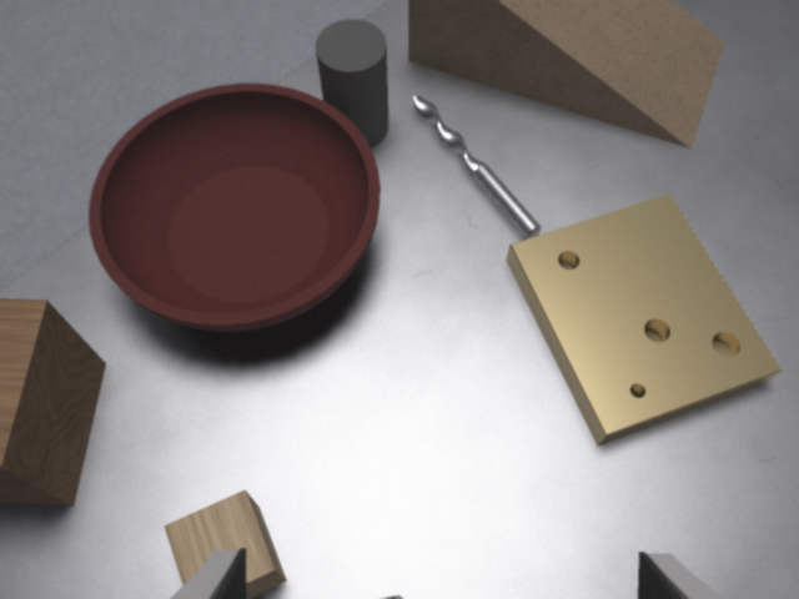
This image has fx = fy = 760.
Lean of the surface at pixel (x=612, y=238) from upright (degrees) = 90
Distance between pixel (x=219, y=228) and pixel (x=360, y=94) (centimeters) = 7.2
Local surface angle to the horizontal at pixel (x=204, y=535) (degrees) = 0
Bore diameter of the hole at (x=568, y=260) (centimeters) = 0.8
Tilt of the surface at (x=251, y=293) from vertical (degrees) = 89
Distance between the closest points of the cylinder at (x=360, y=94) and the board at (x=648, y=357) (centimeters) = 7.3
